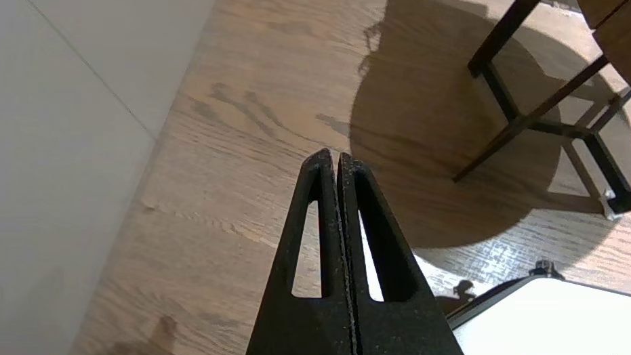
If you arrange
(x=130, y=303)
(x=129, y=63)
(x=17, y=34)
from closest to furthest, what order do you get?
(x=17, y=34) → (x=129, y=63) → (x=130, y=303)

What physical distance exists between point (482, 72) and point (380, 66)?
0.606 feet

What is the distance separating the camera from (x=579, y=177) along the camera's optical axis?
78.6 cm

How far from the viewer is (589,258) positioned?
2.459 feet

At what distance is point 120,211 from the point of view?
70.5cm

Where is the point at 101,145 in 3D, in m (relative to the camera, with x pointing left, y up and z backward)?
(0.296, 0.044, -0.592)

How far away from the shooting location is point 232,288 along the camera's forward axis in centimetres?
72.6

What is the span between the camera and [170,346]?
2.327 feet

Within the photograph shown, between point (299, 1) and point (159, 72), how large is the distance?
1.049ft

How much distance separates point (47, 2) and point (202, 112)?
1.201ft

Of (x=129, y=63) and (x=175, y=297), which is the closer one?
(x=129, y=63)

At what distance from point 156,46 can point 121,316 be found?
1.464ft

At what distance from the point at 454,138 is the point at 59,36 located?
2.051ft

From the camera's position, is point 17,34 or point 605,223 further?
point 605,223

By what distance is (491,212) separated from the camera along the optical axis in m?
0.763

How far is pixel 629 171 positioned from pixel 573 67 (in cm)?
21.7

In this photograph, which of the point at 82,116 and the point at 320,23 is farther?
the point at 320,23

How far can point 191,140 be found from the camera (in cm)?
76.5

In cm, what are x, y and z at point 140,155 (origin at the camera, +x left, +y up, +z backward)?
(29.1, 3.6, -71.5)

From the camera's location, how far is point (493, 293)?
0.512m

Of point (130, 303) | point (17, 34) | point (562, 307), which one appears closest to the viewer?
point (17, 34)

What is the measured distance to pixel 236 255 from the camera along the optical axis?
2.411 ft

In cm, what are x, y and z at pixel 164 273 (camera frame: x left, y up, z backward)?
(25.8, -16.3, -73.2)
